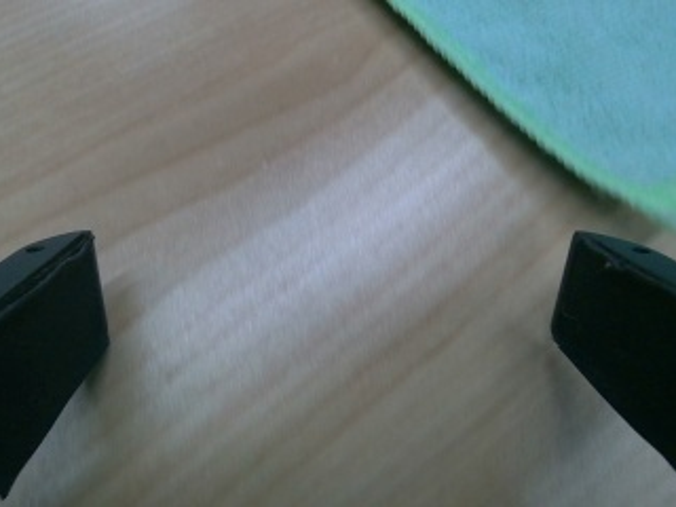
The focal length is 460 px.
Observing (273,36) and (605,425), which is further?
(273,36)

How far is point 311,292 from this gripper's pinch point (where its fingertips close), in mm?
14

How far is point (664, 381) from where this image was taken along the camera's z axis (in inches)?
2.76

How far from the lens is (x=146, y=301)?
0.317ft

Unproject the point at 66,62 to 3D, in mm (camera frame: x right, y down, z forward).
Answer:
(-73, -52, 117)

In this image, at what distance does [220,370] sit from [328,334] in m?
0.024

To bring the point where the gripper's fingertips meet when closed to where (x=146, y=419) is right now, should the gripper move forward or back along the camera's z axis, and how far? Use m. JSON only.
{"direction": "back", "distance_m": 0.019}

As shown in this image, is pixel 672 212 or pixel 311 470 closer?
pixel 311 470

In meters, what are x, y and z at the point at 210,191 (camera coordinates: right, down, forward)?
(-0.031, -0.015, 0.108)

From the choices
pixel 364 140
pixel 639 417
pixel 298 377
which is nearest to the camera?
pixel 639 417

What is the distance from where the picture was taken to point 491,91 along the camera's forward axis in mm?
129

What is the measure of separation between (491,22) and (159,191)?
10.8 cm

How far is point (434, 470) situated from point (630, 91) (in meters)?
0.117

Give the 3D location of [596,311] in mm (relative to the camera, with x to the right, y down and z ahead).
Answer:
(43, 10, 81)

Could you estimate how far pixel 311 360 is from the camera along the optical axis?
9.7 cm

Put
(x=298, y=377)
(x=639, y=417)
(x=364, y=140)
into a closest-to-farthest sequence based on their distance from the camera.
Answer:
(x=639, y=417), (x=298, y=377), (x=364, y=140)

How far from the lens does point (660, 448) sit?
7.1cm

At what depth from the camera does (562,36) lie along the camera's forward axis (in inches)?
5.53

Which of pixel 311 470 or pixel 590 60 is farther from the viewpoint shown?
pixel 590 60

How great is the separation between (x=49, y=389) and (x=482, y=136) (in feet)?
0.369

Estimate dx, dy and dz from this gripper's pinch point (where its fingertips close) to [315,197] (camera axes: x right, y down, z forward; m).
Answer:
(-0.001, -0.009, 0.003)

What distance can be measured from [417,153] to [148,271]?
72 mm

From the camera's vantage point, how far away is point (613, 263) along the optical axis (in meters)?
0.077

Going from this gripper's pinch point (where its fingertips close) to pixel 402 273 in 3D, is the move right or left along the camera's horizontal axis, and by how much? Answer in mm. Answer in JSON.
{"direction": "right", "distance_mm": 19}

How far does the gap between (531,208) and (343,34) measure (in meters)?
0.070

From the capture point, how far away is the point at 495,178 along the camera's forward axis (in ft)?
0.391

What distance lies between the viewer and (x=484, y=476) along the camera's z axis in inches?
3.65
